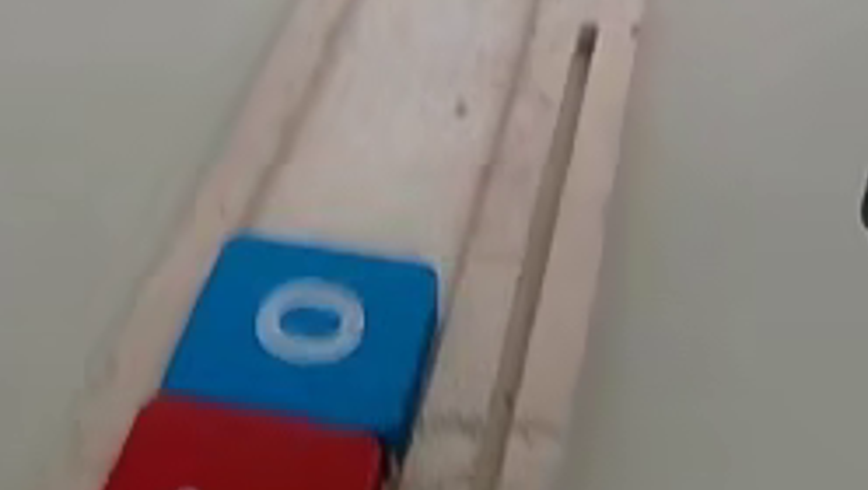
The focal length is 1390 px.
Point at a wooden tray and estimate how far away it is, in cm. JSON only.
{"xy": [435, 106], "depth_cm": 23.9}
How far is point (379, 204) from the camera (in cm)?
21.8
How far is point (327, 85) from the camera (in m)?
0.245
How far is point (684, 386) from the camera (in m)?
0.188
